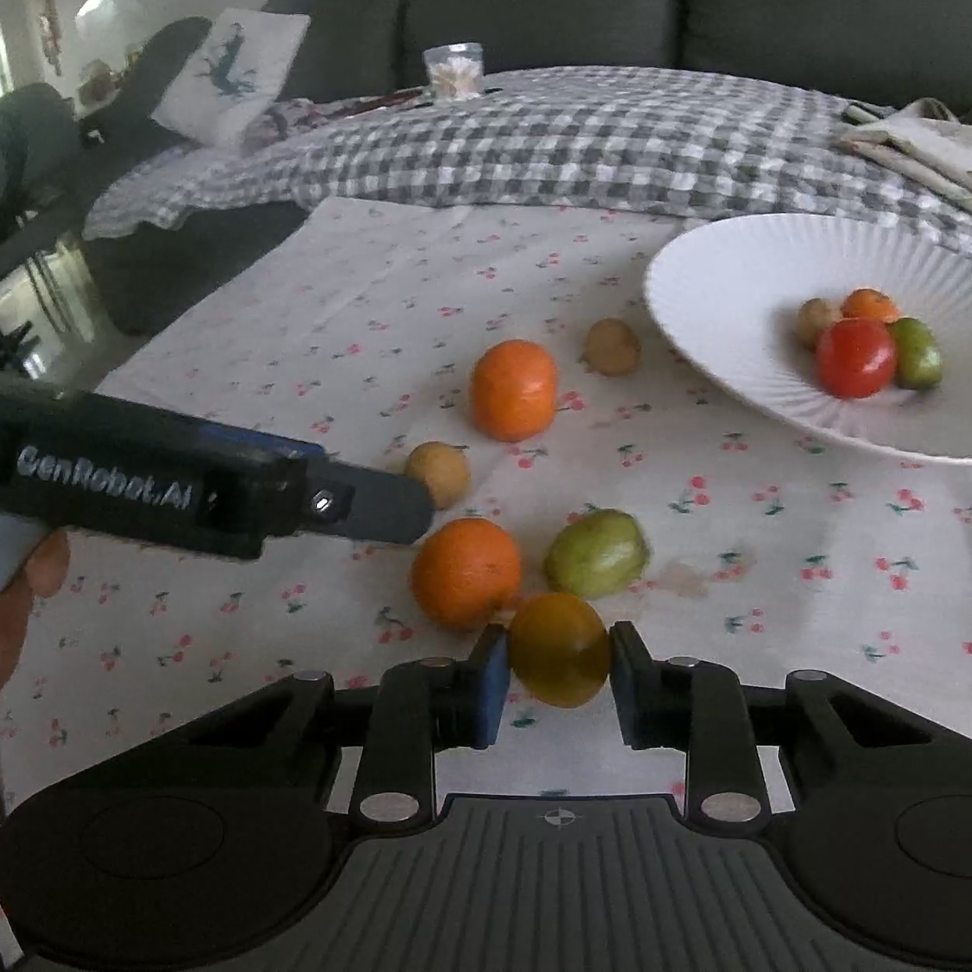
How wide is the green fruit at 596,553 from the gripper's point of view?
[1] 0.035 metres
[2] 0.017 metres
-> 1
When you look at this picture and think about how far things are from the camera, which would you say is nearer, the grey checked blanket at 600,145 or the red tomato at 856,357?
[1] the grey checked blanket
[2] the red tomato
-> 2
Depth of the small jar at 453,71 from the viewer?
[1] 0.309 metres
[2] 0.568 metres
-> 2
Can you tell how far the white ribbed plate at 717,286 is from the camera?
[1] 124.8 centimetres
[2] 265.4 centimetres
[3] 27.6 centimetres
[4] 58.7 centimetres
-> 3
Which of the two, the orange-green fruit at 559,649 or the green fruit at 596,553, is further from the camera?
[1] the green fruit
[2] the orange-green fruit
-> 1
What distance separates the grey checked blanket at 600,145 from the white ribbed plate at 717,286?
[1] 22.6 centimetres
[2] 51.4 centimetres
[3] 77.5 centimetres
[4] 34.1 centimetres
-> 1
